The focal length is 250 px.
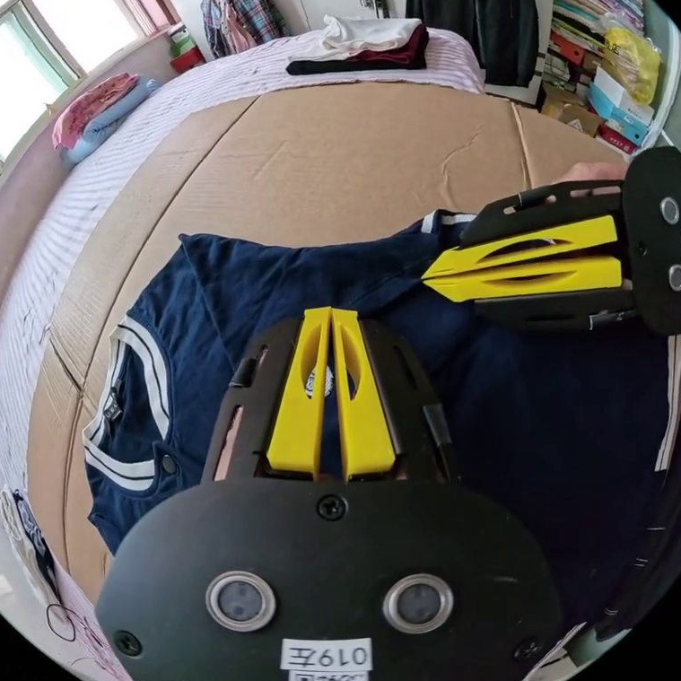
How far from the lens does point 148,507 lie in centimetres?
23.8

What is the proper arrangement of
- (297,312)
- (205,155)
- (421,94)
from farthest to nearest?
(205,155)
(421,94)
(297,312)

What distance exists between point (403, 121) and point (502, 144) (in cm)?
17.7

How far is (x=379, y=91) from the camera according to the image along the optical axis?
1.195 ft

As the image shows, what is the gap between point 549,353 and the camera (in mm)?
201

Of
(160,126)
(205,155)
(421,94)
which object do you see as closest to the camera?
(421,94)

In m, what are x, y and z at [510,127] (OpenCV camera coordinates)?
(0.321, -0.369, 0.287)

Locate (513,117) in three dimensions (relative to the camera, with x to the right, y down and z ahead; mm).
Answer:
(348, -411, 292)

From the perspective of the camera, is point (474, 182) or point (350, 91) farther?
point (350, 91)

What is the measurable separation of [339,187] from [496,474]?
0.39 meters

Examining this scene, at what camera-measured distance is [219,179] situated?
1.240 feet

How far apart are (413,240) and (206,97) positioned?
44.12 inches

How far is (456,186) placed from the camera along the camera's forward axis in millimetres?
278

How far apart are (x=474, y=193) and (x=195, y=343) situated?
0.41 meters

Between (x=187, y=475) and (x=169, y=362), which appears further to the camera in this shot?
(x=169, y=362)

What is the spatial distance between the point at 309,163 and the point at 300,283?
235 mm

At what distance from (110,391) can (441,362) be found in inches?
17.73

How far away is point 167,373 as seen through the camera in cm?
27.6

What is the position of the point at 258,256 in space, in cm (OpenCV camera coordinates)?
(-9.6, -9.9, 27.6)

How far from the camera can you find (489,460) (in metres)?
0.19

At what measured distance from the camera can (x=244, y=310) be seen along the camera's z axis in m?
0.27

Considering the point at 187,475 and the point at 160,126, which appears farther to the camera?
the point at 160,126

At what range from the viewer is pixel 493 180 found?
0.27 metres
